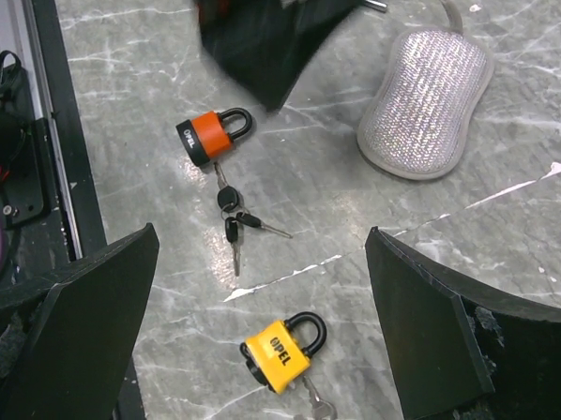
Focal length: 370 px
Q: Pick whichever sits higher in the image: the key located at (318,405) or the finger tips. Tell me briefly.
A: The finger tips are higher in the image.
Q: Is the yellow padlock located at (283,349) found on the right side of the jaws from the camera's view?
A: yep
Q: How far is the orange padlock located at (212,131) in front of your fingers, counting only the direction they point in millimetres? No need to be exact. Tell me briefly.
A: Around 193 millimeters to go.
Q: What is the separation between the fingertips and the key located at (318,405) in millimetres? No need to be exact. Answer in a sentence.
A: I estimate 223 millimeters.
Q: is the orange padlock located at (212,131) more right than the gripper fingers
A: nope
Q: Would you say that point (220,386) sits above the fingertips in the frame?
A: Nope.
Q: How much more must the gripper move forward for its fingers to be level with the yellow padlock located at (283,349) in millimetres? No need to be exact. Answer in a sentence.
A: I'd say 11 millimeters.
